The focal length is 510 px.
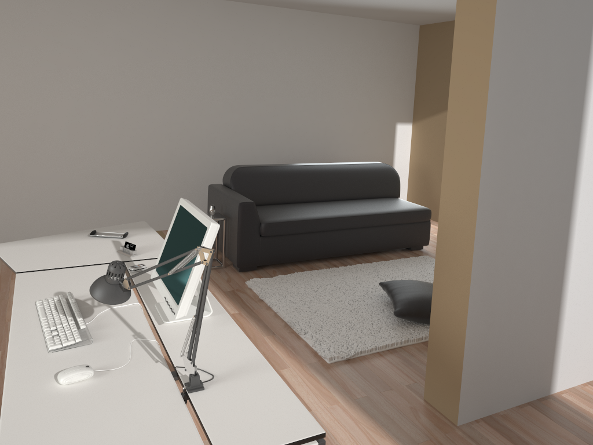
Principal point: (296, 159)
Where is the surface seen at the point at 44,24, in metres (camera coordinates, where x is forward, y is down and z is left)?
(5.01, -1.33, 2.47)

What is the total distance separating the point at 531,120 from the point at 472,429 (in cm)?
156

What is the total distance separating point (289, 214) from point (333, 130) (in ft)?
6.90

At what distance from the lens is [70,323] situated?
192 centimetres

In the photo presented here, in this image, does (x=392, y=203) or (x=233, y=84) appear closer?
(x=392, y=203)

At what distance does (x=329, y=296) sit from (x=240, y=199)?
3.90 feet

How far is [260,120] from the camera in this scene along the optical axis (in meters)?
6.17

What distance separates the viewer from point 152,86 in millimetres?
5546

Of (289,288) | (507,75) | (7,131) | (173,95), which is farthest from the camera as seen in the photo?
(173,95)

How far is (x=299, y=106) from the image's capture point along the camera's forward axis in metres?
6.38

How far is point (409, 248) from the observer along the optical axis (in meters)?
5.45

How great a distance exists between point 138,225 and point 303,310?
1342mm

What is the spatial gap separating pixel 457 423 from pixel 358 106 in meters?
4.68

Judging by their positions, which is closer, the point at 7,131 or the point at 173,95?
the point at 7,131

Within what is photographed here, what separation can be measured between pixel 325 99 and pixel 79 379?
5.27 meters

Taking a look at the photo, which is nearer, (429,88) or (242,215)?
(242,215)

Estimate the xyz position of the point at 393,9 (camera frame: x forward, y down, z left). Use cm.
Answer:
(588, -173, -112)

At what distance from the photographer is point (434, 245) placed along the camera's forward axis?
18.7ft

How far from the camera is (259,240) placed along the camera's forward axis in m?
4.58

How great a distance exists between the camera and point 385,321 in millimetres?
3628

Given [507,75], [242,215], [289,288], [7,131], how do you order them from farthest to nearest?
[7,131], [242,215], [289,288], [507,75]

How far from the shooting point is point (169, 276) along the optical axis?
2083mm

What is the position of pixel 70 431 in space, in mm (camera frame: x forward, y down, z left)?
(1361, 726, 604)
